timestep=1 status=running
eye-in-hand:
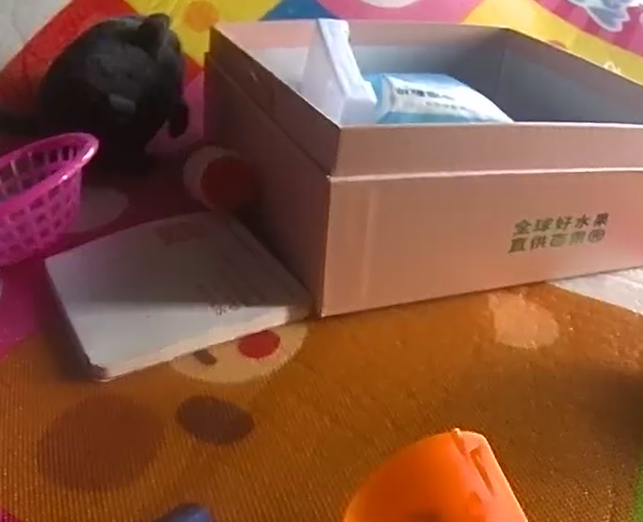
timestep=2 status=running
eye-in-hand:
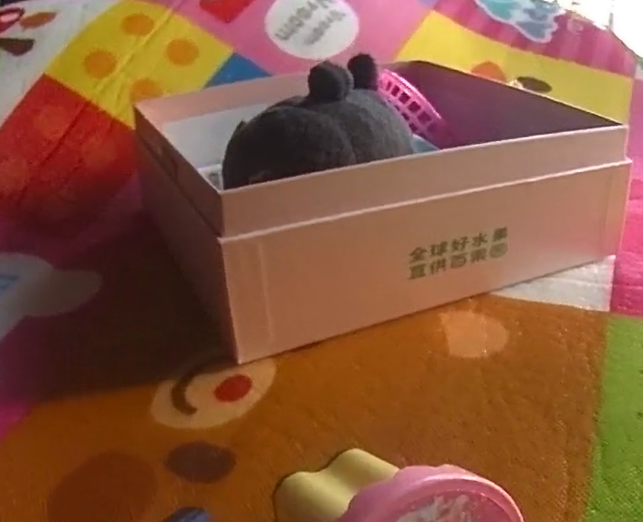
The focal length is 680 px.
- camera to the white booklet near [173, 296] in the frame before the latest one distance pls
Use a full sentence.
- From where the picture was taken, the white booklet near [173, 296] in the frame before the latest one is about 0.237m away.
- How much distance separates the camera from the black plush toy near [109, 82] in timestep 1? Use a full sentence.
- Looking through the camera, the black plush toy near [109, 82] in timestep 1 is about 0.322m away.
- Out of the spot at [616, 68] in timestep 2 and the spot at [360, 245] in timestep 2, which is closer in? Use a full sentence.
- Of the two, the spot at [616, 68] in timestep 2 and the spot at [360, 245] in timestep 2, the one nearest the camera is the spot at [360, 245] in timestep 2.
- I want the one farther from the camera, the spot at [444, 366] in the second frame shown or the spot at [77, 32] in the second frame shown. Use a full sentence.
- Between the spot at [444, 366] in the second frame shown and the spot at [77, 32] in the second frame shown, the object deeper in the scene is the spot at [77, 32] in the second frame shown.
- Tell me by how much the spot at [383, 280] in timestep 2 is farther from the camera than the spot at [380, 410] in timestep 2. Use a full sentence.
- Seen from the camera, the spot at [383, 280] in timestep 2 lies further off than the spot at [380, 410] in timestep 2 by about 0.036m.
